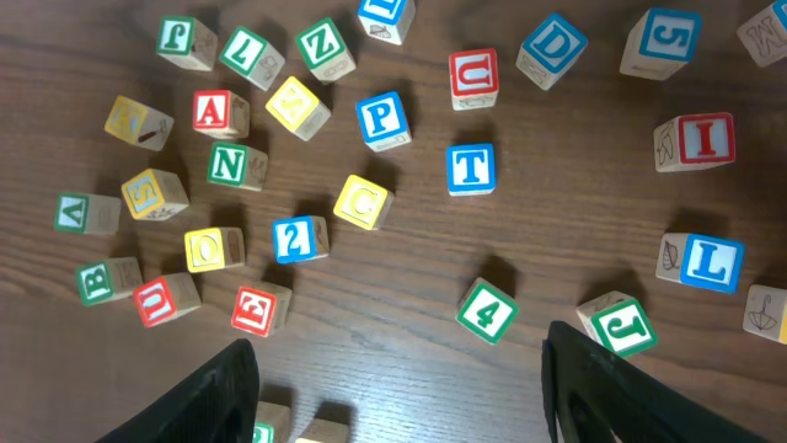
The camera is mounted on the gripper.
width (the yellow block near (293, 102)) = 2.8 centimeters
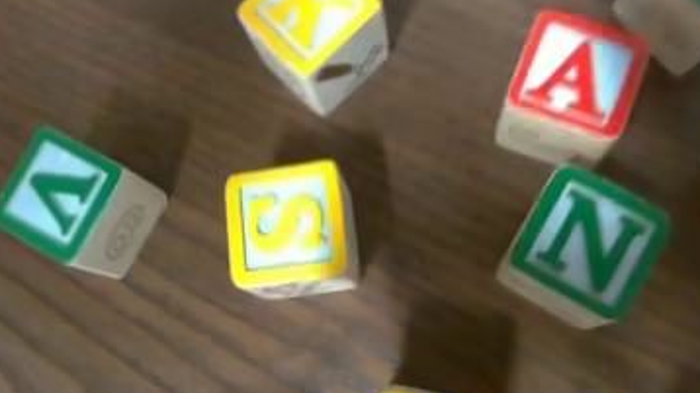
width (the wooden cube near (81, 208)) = 4.1 centimeters
